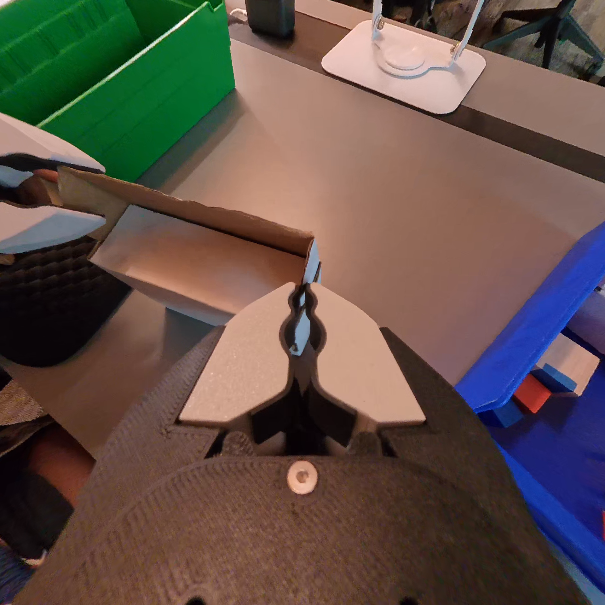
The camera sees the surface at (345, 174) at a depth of 33 centimetres.
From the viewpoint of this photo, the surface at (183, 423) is 6 centimetres away.
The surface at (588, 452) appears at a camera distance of 22 centimetres.
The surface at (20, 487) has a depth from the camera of 21 centimetres.
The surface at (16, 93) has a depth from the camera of 33 centimetres.
